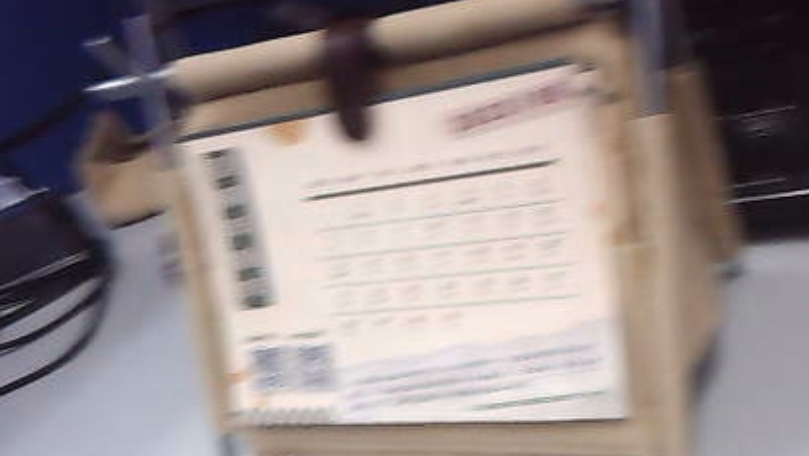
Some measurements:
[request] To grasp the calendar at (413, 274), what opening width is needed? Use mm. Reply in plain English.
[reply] Edge to edge, the calendar at (413, 274) spans 113 mm.
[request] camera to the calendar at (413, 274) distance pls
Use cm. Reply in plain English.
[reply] From the viewpoint of this photo, the calendar at (413, 274) is 31.1 cm away.
